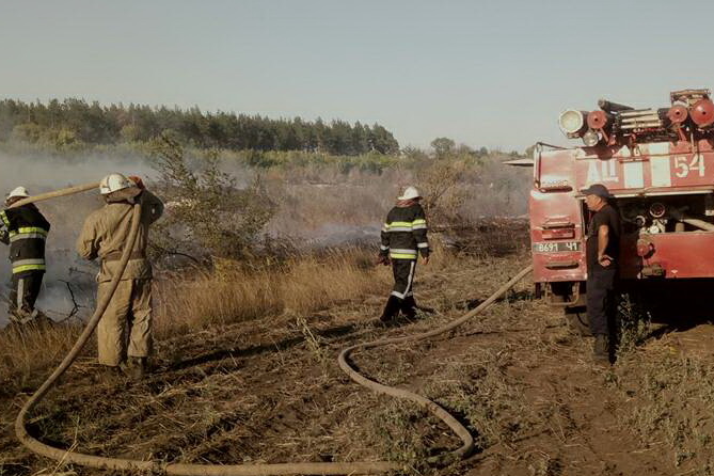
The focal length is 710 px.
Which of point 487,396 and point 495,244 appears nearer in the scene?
point 487,396

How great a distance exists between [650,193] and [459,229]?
43.8 ft

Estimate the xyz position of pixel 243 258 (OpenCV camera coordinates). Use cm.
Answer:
(-207, 38, 1294)

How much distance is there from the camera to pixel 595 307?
24.2 ft

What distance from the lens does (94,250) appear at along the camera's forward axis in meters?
6.86

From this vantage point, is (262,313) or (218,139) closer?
(262,313)

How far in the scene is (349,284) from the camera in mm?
12440

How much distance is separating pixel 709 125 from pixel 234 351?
18.3 ft

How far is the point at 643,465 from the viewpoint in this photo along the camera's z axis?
4661mm

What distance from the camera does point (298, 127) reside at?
4797 cm

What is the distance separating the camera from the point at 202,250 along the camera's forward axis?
1337 centimetres

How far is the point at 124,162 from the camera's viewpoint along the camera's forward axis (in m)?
22.5

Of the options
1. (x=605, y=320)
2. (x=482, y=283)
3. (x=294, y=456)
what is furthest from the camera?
(x=482, y=283)

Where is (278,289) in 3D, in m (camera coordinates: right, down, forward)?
(-1.26, 0.82, 11.31)

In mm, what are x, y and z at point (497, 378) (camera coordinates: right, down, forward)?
(1274, 1277, 6730)

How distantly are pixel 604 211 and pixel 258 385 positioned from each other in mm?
3852

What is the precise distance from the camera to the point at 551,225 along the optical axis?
26.3ft

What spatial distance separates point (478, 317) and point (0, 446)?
6.76m

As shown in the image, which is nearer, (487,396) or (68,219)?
(487,396)

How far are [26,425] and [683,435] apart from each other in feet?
15.1

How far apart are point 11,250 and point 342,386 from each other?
4778 millimetres

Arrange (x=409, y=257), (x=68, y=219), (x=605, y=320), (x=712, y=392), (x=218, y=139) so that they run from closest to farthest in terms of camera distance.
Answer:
(x=712, y=392), (x=605, y=320), (x=409, y=257), (x=68, y=219), (x=218, y=139)

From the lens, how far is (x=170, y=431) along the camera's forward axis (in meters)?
5.16
